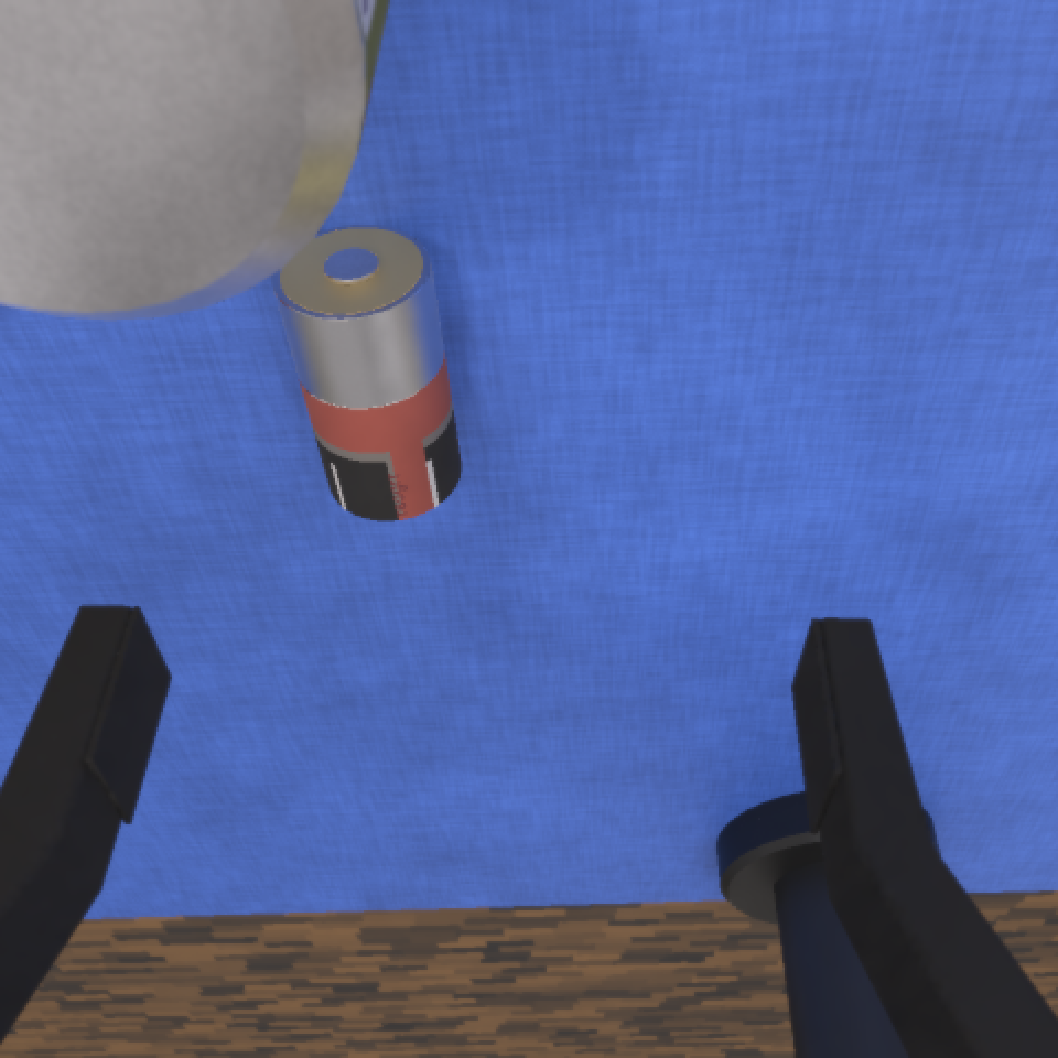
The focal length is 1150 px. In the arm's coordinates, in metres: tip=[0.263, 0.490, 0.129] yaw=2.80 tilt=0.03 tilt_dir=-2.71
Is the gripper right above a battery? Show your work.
Battery: at (373, 369)
Spot straight below the gripper: (508, 91)
Gap right in the image ~ -0.028 m
Gap up in the image ~ -0.044 m
Image right, in the arm's axes = (cos(yaw), sin(yaw)) = (cos(2.80), sin(2.80)) = (-0.942, 0.335)
Image up, in the arm's axes = (-sin(yaw), cos(yaw)) = (-0.335, -0.942)
Move = gap right * image right + gap up * image up = -0.028 * (-0.942, 0.335) + (-0.044) * (-0.335, -0.942) = (0.041, 0.032) m
Target = tip + move = (0.263, 0.490) + (0.041, 0.032) = (0.304, 0.522) m
Length of the move = sqrt(0.041**2 + 0.032**2) = 0.052 m
Lined up (within 0.02 m)? 0.052 >= 0.02, so no
